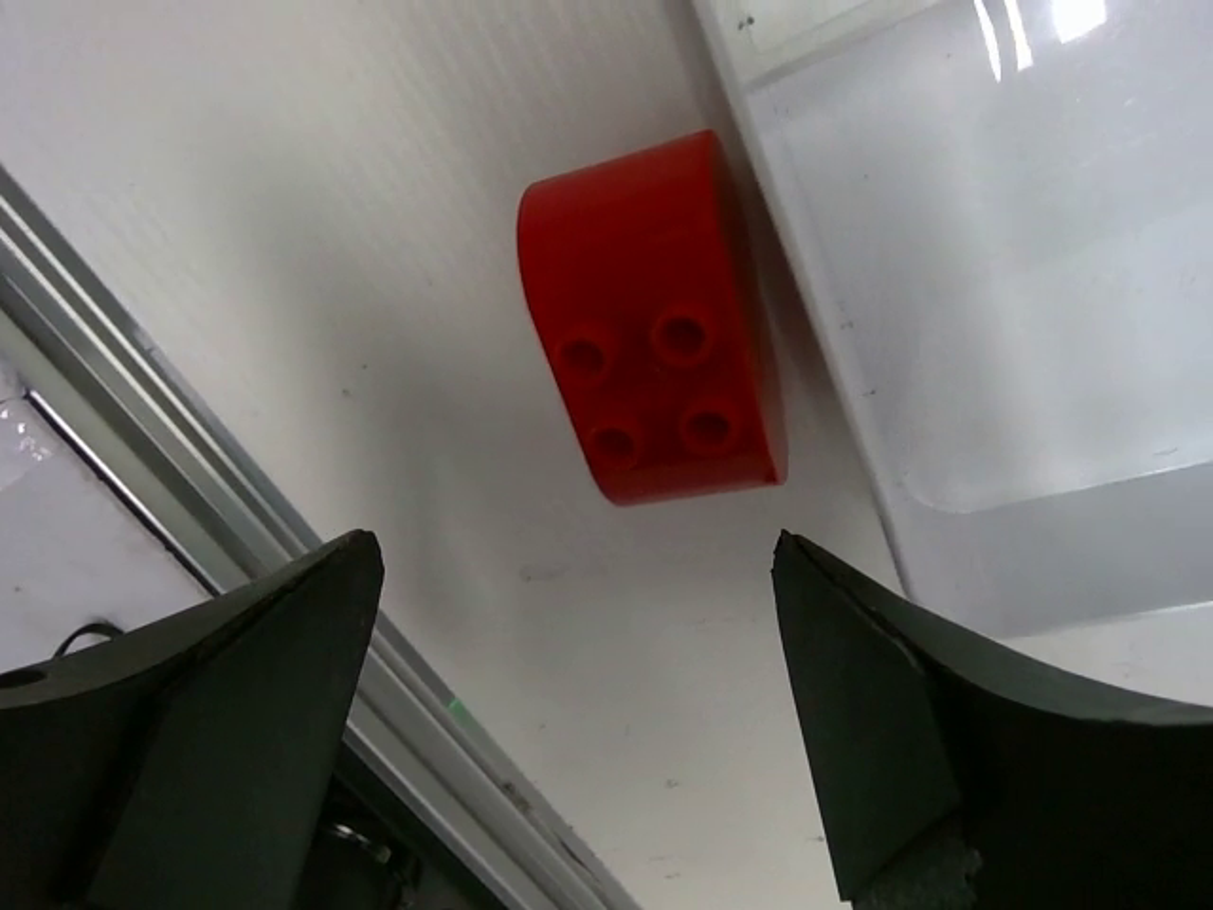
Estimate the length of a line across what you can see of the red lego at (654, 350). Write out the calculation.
Actual size ≈ 5.7 cm
Endpoints: (613, 161), (686, 493)
Size in the image = √((686 - 613)² + (493 - 161)²) = 340 px
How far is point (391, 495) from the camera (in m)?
0.198
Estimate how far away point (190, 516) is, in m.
0.221
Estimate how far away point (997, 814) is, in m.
0.065
